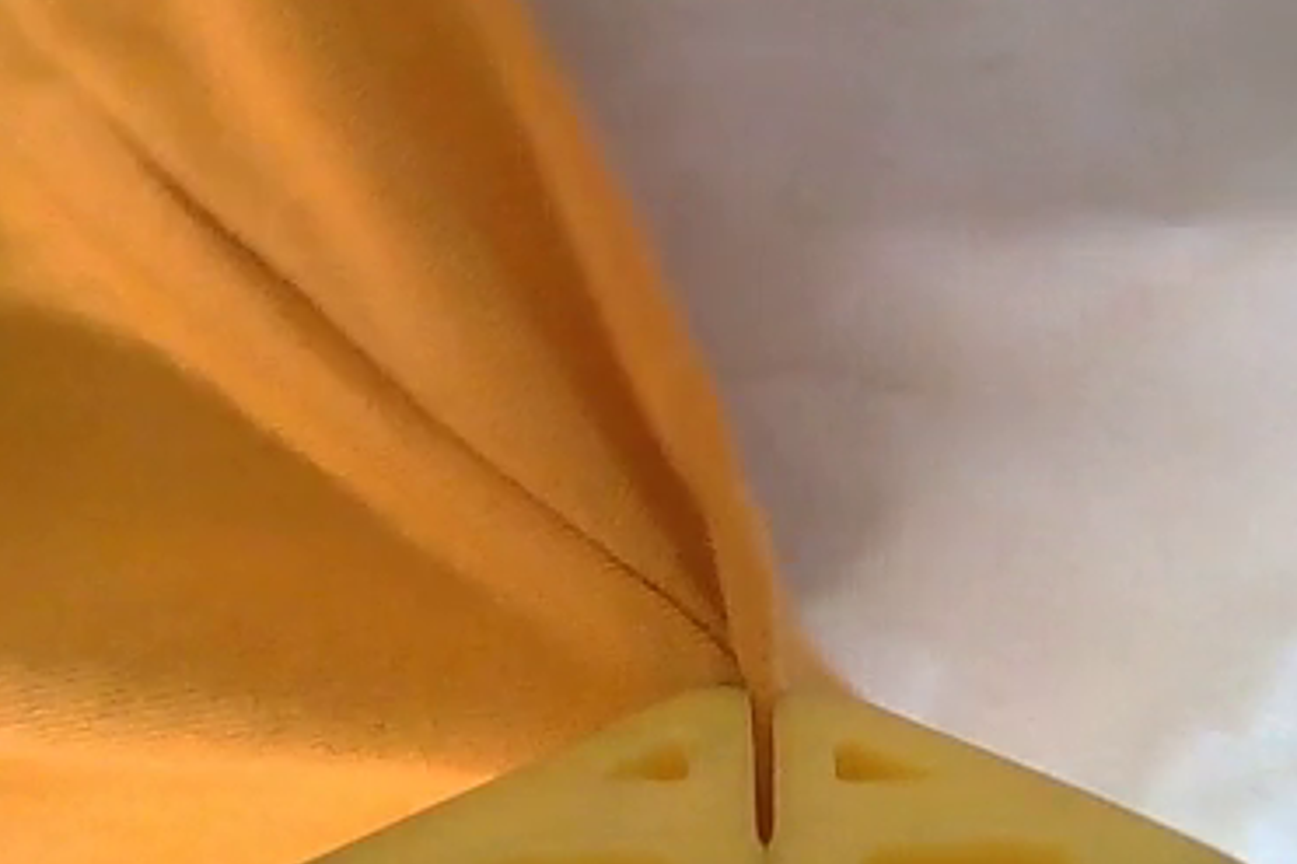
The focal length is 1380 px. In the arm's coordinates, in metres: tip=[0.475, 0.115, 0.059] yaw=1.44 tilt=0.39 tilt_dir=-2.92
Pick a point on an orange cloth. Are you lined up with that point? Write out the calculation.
Orange cloth: pixel (180, 452)
Spot straight below the gripper: (816, 549)
Error right in the image ≈ -0.063 m
Error up in the image ≈ 0.011 m
Image right, in the arm's axes = (cos(yaw), sin(yaw)) = (cos(1.44), sin(1.44)) = (0.130, 0.991)
Image up, in the arm's axes = (-sin(yaw), cos(yaw)) = (-0.991, 0.130)
Move = error right × image right + error up × image up = -0.063 × (0.130, 0.991) + 0.011 × (-0.991, 0.130) = (-0.019, -0.061) m
Goal = tip + move = (0.475, 0.115) + (-0.019, -0.061) = (0.456, 0.054) m
Distance to move = √((-0.019)² + (-0.061)²) = 0.064 m
Lined up (within 0.02 m)? 0.064 ≥ 0.02, so no
